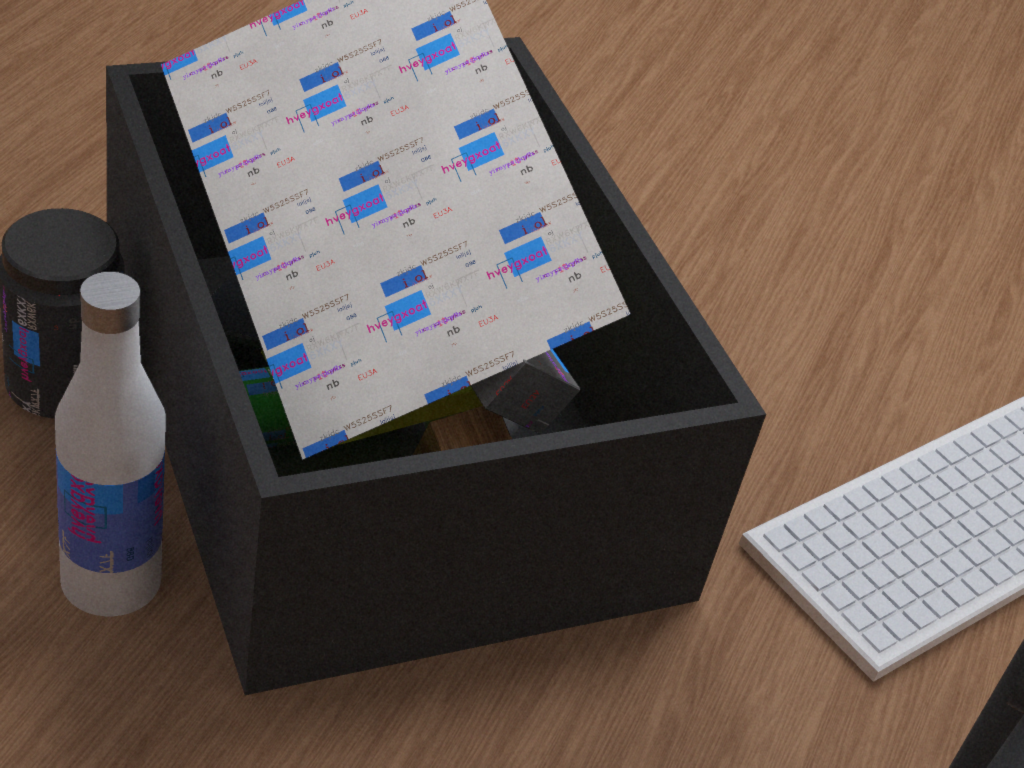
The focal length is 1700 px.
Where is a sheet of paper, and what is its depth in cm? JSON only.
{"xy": [387, 205], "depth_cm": 104.6}
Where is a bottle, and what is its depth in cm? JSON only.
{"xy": [110, 459], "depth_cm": 92.8}
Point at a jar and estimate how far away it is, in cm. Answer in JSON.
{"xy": [48, 300], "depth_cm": 105.4}
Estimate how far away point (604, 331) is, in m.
1.149
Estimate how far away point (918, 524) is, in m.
1.160
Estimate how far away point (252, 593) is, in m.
0.933
